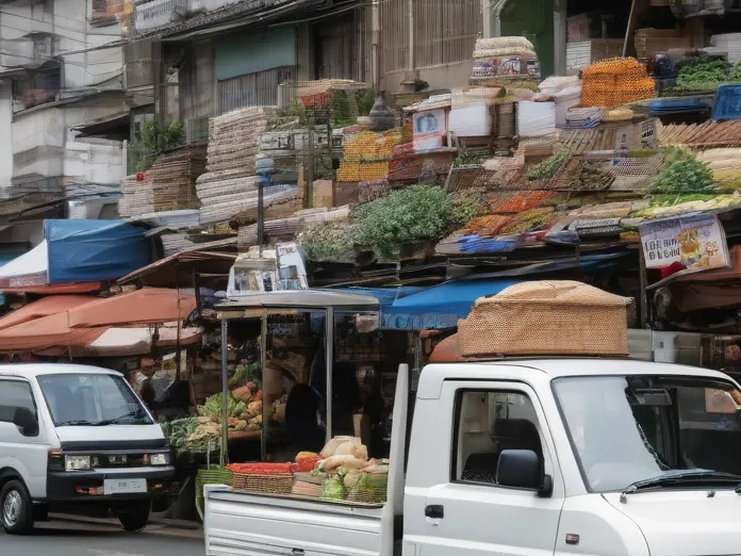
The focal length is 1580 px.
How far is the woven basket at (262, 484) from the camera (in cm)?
975.0
